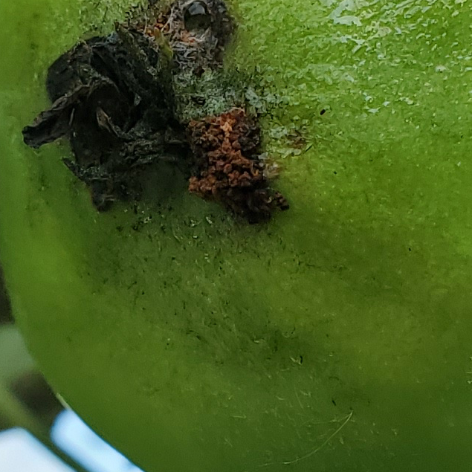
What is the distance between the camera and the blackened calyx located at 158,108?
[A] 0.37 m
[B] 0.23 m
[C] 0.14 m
[C]
